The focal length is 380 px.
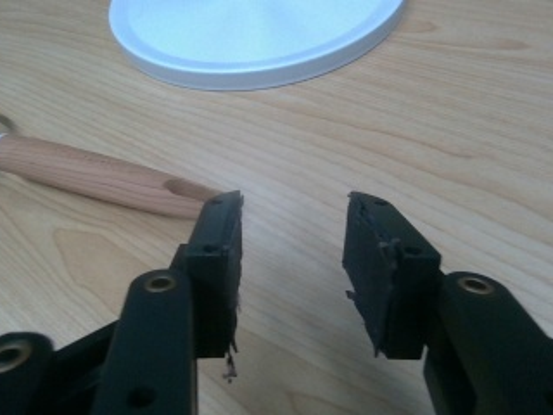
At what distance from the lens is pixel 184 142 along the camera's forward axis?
0.19m

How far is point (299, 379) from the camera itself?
0.13 metres

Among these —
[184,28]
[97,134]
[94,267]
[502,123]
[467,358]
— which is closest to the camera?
[467,358]

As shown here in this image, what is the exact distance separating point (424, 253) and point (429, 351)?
2.0 cm

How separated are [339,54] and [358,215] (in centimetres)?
14.0

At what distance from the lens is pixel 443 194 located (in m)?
0.16

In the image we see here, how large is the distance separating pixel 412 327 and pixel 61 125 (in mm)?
213

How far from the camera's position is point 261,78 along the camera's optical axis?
206 mm

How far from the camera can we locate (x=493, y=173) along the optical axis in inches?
6.58

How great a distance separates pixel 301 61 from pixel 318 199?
0.276ft

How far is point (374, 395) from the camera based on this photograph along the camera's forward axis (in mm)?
123

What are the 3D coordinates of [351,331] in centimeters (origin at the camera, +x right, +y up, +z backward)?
(2.6, -4.4, -13.4)

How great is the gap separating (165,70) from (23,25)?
6.29 inches

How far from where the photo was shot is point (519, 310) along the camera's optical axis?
0.07m

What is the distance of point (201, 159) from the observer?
0.18m

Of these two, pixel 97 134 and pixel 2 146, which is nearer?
pixel 2 146

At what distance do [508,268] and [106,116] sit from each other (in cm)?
20.9

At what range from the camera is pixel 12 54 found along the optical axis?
256 mm

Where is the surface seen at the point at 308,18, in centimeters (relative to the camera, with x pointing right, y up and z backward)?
(1.9, 11.5, -22.9)

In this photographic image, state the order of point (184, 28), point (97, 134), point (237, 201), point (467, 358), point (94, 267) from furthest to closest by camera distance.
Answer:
point (184, 28) → point (97, 134) → point (94, 267) → point (237, 201) → point (467, 358)

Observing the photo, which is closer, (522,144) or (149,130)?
(522,144)

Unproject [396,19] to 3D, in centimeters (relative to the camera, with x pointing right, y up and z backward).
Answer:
(7.2, 11.2, -22.8)

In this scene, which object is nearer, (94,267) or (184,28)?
(94,267)
